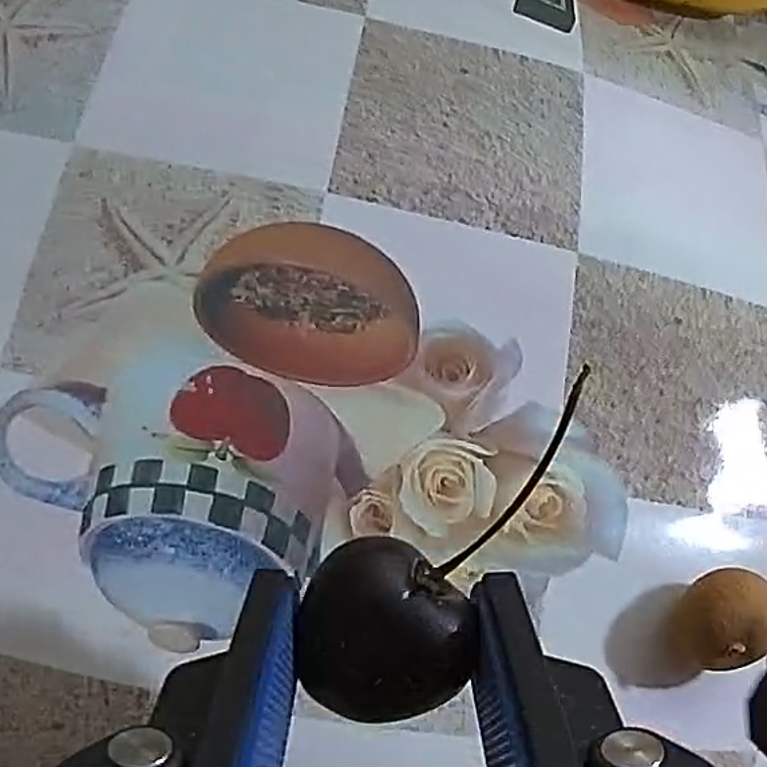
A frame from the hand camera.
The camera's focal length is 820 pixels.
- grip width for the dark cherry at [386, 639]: 2.6 cm.
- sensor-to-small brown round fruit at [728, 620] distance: 16.8 cm.
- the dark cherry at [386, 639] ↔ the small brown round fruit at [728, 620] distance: 10.0 cm.
